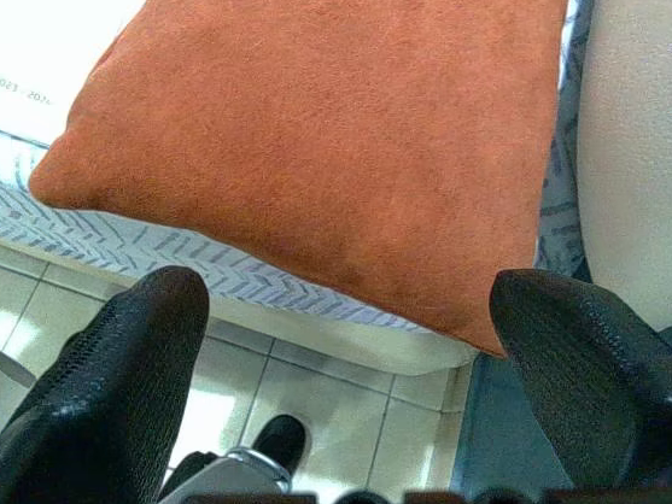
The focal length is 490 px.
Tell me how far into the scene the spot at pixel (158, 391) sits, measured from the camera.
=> The camera is 7.2 cm from the spot at pixel (158, 391).
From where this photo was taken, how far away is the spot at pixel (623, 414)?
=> About 6.4 cm.
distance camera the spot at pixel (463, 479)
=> It's about 56.6 cm away.
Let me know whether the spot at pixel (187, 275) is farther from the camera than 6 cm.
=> Yes
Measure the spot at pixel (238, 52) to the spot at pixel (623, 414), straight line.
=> Roughly 18.9 cm in a straight line.
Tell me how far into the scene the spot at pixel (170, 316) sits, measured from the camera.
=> That's 7.9 cm.
